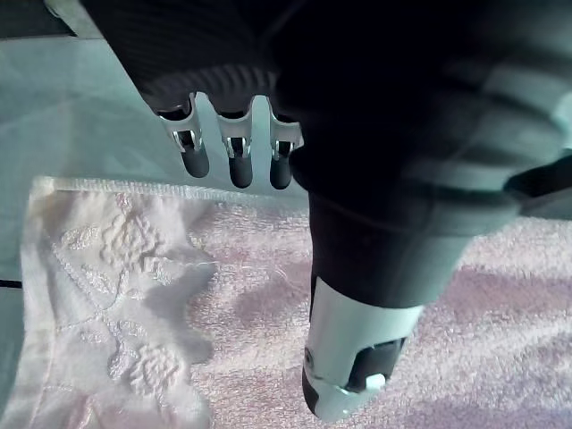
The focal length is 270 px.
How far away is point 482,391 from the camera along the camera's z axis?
0.195 m

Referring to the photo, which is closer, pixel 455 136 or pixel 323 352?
pixel 455 136

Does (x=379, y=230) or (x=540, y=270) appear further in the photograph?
(x=540, y=270)

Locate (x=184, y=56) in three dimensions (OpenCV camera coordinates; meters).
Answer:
(-0.032, -0.048, 0.079)

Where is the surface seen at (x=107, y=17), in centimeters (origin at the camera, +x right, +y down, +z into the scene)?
(-4.8, -5.3, 6.9)

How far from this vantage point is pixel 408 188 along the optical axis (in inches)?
2.01

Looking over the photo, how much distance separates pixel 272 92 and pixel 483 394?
0.247 m

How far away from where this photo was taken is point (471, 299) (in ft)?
0.670

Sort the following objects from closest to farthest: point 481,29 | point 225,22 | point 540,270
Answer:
point 481,29, point 225,22, point 540,270

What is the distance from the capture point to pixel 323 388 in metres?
0.094

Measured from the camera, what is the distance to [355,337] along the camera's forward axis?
0.239 ft

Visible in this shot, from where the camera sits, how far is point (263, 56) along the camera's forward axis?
6.4 cm

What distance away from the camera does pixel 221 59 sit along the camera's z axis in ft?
0.255

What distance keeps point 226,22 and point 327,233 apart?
5.5 cm

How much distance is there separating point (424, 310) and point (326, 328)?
0.515 feet

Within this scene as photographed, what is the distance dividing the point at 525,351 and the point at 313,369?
0.652 ft

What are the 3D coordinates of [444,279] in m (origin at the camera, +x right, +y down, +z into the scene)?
(0.039, 0.015, 0.070)

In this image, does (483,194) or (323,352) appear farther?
(323,352)

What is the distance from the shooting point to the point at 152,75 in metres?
0.087

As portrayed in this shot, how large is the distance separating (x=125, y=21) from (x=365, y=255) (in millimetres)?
85

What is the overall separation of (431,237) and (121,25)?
9.4 cm

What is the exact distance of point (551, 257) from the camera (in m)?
0.206

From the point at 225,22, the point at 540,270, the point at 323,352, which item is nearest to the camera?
the point at 225,22
